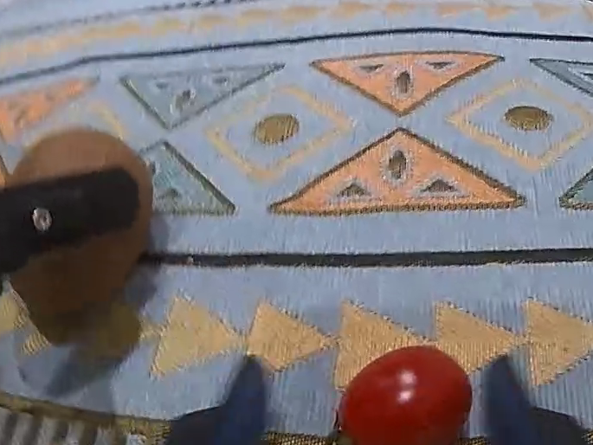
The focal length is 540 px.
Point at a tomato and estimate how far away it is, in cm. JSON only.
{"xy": [404, 408], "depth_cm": 11.1}
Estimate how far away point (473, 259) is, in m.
0.163
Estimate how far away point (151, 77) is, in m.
0.242
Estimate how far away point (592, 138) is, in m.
0.193
